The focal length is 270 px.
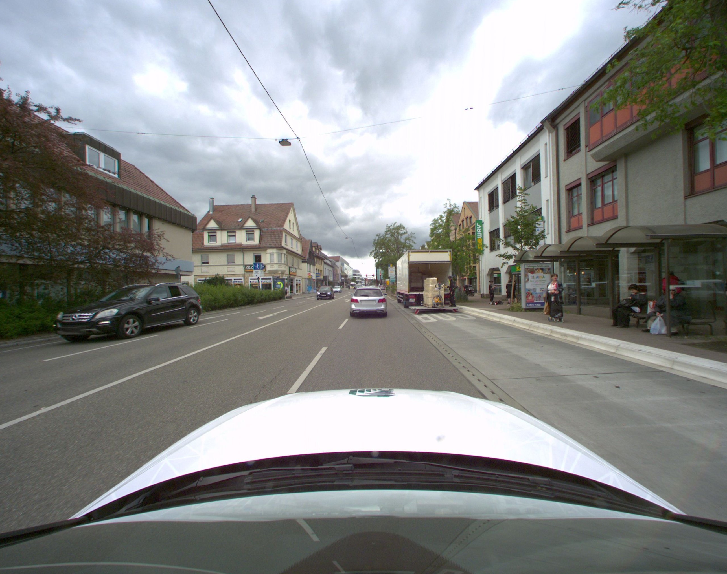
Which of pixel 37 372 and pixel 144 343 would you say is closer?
pixel 37 372

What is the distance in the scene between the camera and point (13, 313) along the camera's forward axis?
30.6 feet

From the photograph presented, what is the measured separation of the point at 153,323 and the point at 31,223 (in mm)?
7243

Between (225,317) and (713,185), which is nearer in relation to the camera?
(713,185)

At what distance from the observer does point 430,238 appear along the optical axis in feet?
72.8

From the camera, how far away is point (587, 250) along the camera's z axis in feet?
30.0

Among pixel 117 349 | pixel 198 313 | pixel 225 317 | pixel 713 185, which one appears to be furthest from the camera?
pixel 225 317

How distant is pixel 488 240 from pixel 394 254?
161ft

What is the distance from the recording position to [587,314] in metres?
10.5

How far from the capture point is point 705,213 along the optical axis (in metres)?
8.39

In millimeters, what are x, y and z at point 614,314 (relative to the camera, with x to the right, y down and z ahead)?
(7382, 804, 7926)

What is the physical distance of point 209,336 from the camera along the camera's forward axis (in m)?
8.35

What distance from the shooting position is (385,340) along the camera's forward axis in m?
7.45

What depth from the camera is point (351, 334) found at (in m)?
8.66

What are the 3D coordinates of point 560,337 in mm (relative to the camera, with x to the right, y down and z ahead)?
(5083, 1277, 6989)

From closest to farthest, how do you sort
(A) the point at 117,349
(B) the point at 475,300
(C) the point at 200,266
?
(A) the point at 117,349, (B) the point at 475,300, (C) the point at 200,266

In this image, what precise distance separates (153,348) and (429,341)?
6.97 m

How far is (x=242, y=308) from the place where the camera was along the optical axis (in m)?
21.4

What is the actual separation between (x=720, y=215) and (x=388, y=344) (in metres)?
10.7

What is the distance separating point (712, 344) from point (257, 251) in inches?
1632

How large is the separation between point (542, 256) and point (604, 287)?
11667mm

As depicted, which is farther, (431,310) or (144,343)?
(431,310)

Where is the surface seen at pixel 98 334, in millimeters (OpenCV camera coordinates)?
(-8854, 1557, 9304)
